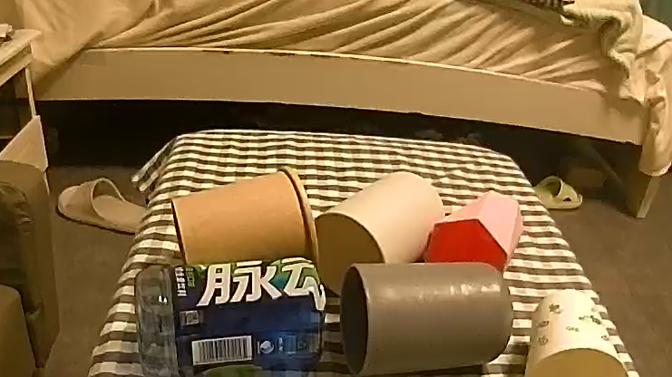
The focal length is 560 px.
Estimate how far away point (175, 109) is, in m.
1.650
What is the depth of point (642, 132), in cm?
129.5
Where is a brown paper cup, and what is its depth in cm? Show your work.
Position in the image: (242, 217)
Edges: (178, 237), (310, 212)
Apparent size = √((310 - 178)² + (237 - 212)²) = 134 px
True size ≈ 8.9 cm
Distance from the camera = focal length · true size / apparent size = 560 · 8.9 / 134 = 37.2 cm
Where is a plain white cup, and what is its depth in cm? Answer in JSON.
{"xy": [378, 222], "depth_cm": 37.9}
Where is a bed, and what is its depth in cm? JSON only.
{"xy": [328, 0], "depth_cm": 121.0}
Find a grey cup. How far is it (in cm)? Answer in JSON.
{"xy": [428, 317], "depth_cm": 31.6}
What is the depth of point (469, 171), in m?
0.576
